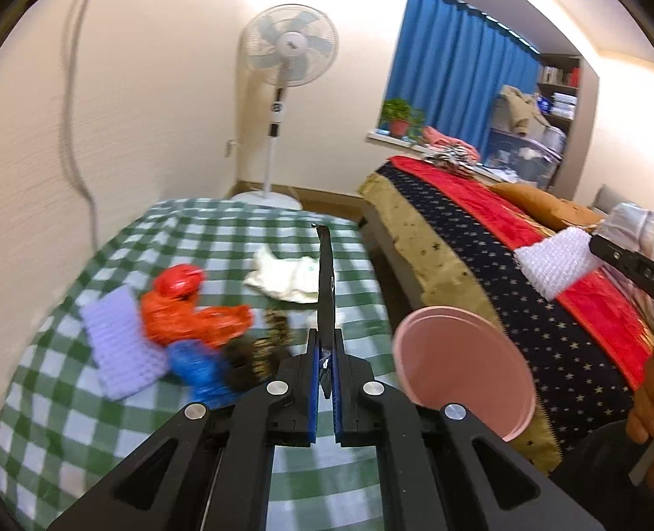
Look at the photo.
which nearer the spot at pixel [400, 358] or the brown-gold wrapper at pixel [262, 355] = The brown-gold wrapper at pixel [262, 355]
extra depth of the orange bag at pixel [185, 313] over the blue bag at pixel [197, 368] = 38 millimeters
viewer distance to the flat black wrapper at pixel [326, 283] = 142 millimeters
the spot at pixel [304, 249] depth value = 472 millimeters
camera range to the spot at pixel [428, 481] = 39 millimeters
